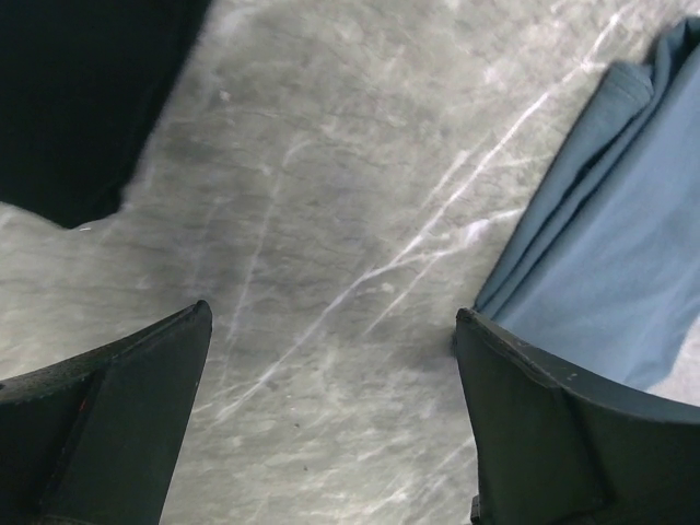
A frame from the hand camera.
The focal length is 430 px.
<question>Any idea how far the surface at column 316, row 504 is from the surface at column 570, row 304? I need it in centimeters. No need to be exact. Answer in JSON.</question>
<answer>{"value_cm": 22}</answer>
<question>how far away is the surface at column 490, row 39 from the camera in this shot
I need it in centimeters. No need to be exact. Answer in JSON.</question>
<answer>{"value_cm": 18}</answer>
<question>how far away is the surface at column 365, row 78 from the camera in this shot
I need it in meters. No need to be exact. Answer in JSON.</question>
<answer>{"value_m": 0.17}</answer>
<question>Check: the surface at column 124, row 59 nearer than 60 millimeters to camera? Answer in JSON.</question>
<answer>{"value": false}</answer>
